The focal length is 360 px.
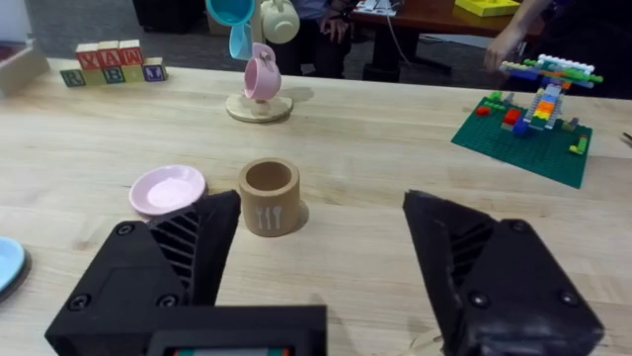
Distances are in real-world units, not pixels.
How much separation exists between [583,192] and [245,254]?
39.7 cm

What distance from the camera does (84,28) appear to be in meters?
3.155

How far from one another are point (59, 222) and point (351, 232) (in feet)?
0.978

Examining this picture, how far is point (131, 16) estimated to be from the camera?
3.449 metres

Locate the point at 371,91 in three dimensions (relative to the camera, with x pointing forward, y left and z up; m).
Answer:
(0.606, -0.087, 0.136)

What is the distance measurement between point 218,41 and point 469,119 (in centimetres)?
292.1

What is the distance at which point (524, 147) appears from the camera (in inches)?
19.23

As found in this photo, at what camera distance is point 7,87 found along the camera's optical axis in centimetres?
55.6

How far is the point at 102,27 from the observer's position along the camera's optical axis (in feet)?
10.466

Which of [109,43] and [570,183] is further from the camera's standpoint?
[109,43]

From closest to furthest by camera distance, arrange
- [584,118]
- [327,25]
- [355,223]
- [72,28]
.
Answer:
1. [355,223]
2. [584,118]
3. [327,25]
4. [72,28]

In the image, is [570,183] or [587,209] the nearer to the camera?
[587,209]

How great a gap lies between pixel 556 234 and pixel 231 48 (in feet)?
1.564

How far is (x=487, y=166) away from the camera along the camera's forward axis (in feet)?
1.515

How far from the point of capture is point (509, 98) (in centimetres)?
59.0

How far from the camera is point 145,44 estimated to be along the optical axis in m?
2.913

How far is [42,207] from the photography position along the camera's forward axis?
0.384 metres

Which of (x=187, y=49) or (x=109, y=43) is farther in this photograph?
(x=187, y=49)

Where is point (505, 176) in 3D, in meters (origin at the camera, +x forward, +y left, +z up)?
(0.447, -0.229, -0.005)

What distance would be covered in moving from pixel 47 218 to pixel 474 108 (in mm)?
585

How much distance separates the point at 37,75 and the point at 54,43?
2945mm

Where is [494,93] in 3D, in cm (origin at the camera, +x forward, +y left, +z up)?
(60.1, -29.0, 13.2)

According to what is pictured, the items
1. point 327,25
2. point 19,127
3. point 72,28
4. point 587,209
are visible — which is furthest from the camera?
point 72,28
